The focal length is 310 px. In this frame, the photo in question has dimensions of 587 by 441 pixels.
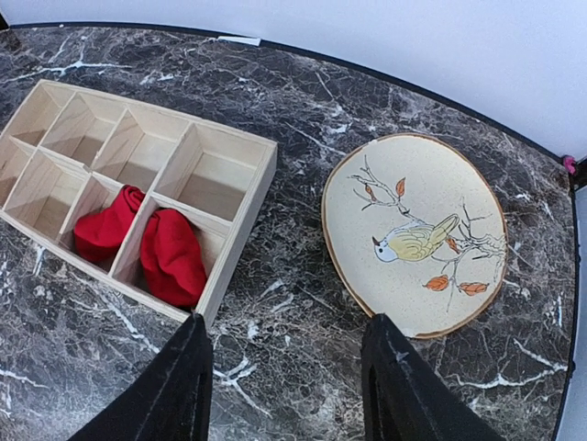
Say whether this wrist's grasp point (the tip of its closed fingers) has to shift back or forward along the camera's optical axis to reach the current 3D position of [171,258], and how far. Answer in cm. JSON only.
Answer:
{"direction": "forward", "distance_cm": 16.2}

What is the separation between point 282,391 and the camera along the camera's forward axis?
240mm

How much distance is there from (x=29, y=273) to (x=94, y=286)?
88 millimetres

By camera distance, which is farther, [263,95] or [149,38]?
[149,38]

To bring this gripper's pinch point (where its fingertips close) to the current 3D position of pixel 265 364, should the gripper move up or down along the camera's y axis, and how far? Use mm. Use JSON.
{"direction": "down", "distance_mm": 91}

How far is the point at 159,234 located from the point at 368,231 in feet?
0.60

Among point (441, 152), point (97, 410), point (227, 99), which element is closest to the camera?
point (97, 410)

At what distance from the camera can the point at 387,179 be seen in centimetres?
29.9

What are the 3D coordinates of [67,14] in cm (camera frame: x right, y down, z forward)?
(-38.7, -36.9, 38.3)

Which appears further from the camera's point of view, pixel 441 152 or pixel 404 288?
pixel 441 152

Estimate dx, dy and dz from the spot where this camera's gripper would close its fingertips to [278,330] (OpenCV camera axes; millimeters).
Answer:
(-6, 63, 178)

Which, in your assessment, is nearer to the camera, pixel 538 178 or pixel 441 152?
pixel 441 152

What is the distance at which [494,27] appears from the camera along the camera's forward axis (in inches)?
10.19

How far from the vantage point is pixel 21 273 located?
0.25 m

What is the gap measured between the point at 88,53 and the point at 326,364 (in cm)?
50.3

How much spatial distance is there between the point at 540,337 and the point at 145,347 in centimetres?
42.1

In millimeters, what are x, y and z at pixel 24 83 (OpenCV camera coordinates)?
(-401, -213, 337)

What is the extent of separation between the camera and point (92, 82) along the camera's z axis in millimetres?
337

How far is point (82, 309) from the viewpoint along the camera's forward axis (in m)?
0.25

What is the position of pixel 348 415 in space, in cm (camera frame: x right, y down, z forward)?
(5.7, 17.0, 23.6)

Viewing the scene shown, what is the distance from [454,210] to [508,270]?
100 millimetres

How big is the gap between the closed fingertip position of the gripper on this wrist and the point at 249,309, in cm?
19.0

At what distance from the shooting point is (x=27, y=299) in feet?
0.80

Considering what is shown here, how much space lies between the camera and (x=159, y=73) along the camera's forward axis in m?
0.34

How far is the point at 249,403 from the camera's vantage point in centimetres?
23.5

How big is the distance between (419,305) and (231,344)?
0.556 feet

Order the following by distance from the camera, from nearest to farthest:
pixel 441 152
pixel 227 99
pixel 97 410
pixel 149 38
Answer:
pixel 97 410 → pixel 441 152 → pixel 227 99 → pixel 149 38
